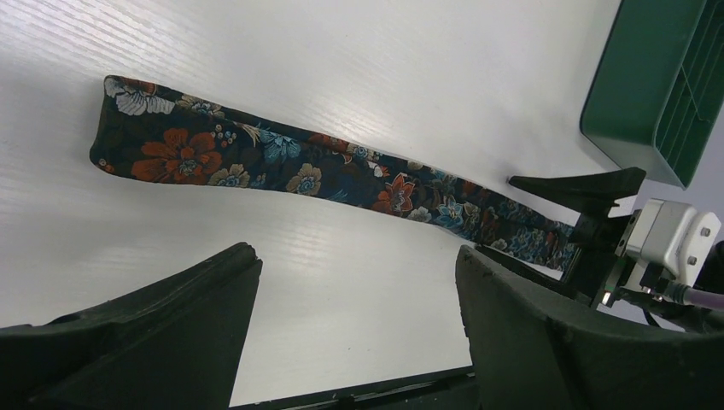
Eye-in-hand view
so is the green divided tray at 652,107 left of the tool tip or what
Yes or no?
No.
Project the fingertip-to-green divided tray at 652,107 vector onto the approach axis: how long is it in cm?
Approx. 26.4 centimetres.
